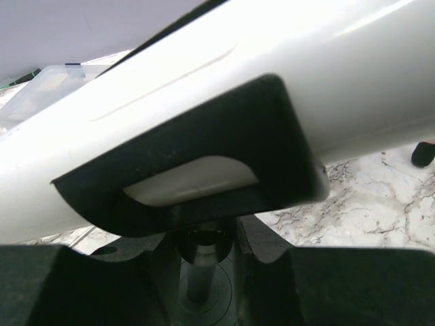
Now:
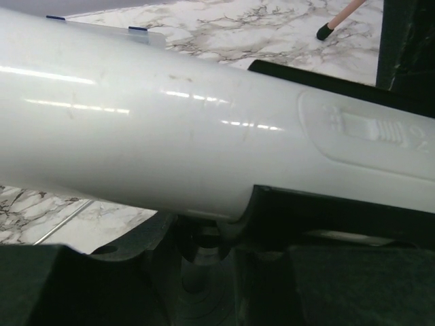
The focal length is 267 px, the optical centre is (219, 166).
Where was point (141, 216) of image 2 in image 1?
hidden
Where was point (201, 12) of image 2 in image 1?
hidden
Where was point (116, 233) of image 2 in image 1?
hidden
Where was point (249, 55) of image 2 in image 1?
hidden
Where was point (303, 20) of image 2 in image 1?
hidden
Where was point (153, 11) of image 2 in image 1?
hidden
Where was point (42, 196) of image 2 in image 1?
hidden
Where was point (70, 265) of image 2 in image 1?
on the gripper
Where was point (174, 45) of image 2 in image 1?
hidden
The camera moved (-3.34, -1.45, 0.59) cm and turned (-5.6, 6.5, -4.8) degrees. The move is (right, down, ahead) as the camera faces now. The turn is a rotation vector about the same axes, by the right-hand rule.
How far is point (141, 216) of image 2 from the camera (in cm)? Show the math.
Match in image 1: hidden, so can't triangulate
Depth ≈ 25.4 cm
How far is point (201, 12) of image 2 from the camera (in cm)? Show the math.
Match in image 1: hidden, so can't triangulate
Depth ≈ 49.2 cm
